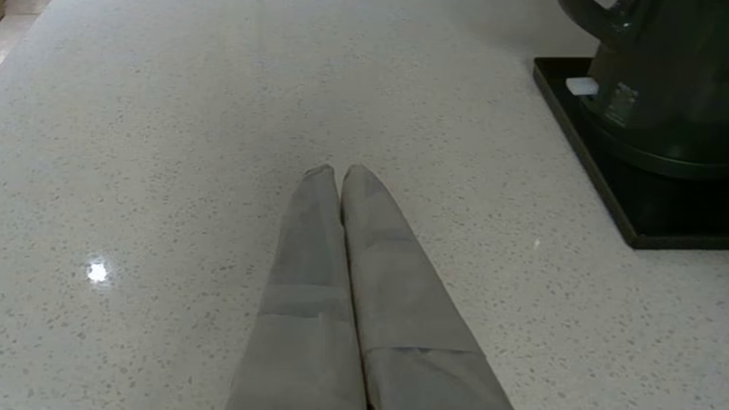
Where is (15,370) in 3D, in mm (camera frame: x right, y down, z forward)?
(-205, 97, 333)

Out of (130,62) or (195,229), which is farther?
(130,62)

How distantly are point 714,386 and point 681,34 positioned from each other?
0.772 feet

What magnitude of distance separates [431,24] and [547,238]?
0.320 metres

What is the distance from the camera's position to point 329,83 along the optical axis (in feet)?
1.926

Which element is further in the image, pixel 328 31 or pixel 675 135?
pixel 328 31

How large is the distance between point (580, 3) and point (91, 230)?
38.6 centimetres

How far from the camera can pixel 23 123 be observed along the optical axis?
50.8cm

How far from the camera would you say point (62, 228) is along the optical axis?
1.377 ft

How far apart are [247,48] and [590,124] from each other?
33.2 centimetres

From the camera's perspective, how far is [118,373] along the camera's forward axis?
338 millimetres

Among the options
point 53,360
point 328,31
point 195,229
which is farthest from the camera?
point 328,31

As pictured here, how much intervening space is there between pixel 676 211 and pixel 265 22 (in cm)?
43.7

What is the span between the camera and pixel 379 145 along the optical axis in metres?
0.523

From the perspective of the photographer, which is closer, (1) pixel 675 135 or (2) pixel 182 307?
(2) pixel 182 307

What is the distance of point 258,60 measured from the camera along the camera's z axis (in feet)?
2.000

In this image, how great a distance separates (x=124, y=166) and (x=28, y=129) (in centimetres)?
10.8

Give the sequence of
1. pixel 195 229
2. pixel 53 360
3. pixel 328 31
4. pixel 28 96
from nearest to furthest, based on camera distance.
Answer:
1. pixel 53 360
2. pixel 195 229
3. pixel 28 96
4. pixel 328 31

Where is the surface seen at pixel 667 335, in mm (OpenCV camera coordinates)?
(183, 80, 401)

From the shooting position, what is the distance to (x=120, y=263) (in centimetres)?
40.1

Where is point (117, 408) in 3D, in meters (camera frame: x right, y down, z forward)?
(-0.137, 0.113, 0.321)

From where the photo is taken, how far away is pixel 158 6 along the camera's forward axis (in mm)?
690

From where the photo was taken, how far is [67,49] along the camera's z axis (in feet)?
1.983
